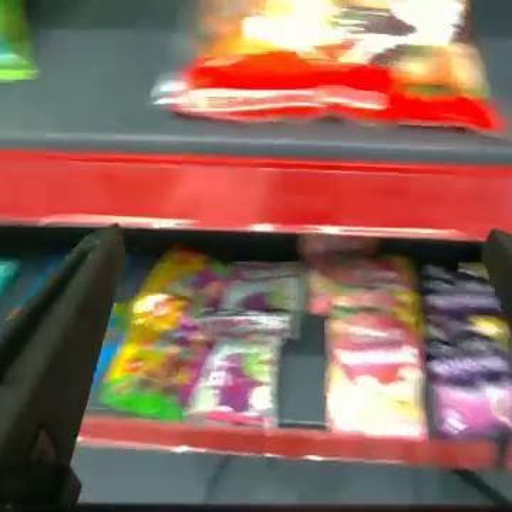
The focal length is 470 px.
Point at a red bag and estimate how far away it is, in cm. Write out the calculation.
Location: (337, 64)
Endpoints: (198, 53), (482, 66)
Apparent span = √((482 − 198)² + (66 − 53)²) = 284 px
True span ≈ 15.0 cm
Depth = focal length × true span / apparent span = 470 × 15.0 / 284 = 24.8 cm
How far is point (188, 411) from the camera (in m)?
0.566
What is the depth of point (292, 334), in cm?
62.4
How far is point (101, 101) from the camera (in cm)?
26.9
